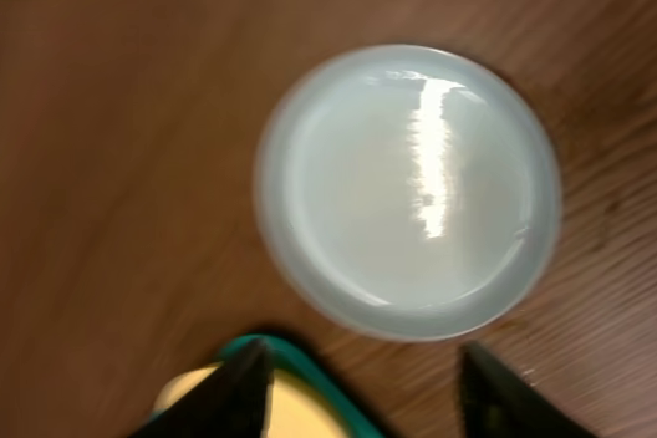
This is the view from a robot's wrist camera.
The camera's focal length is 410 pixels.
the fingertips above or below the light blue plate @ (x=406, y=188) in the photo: Below.
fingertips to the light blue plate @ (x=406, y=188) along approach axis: 174 mm.
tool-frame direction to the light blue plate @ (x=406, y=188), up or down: Down.
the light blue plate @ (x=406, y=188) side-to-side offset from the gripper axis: 27 mm right.
